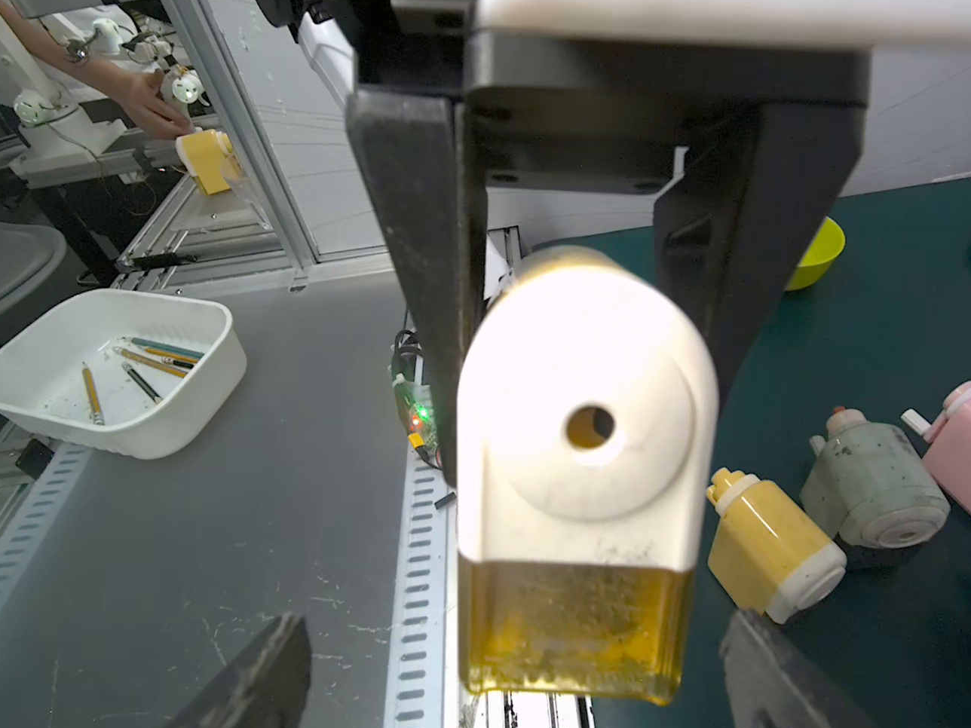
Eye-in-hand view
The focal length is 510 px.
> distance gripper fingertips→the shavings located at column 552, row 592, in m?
~0.011 meters
